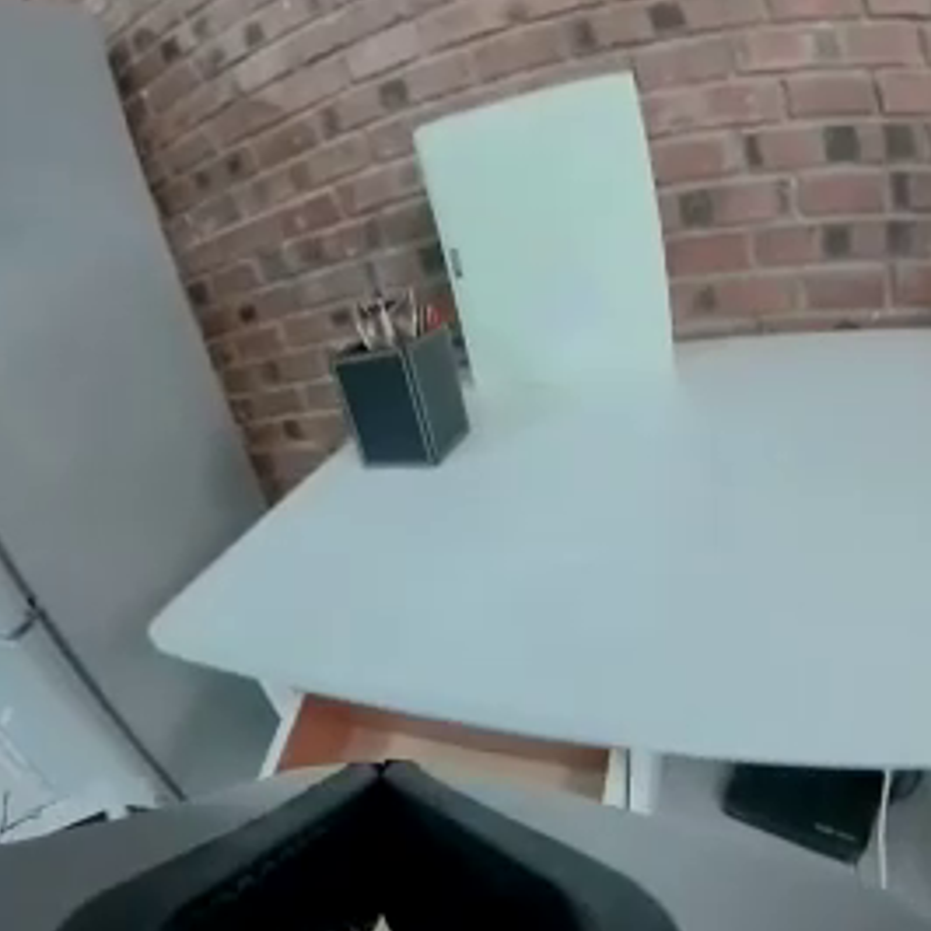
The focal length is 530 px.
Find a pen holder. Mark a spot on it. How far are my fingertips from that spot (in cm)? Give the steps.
Where the fingertips would meet: pixel (372, 746), depth: about 10.7 cm
Pen holder: pixel (400, 393), depth: about 46.2 cm
Ahead = object depth - fingertip depth = 46.2 - 10.7 = 35.5 cm
Right of the fingertips: about 0.3 cm
Down from the fingertips: about -14.6 cm
Straight-line distance = sqrt(ahead^2 + right^2 + down^2) = sqrt(35.5^2 + 0.3^2 + (-14.6)^2) = 38.4 cm
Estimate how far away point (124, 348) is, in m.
0.719
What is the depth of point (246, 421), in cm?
101.6
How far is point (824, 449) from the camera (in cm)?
33.8
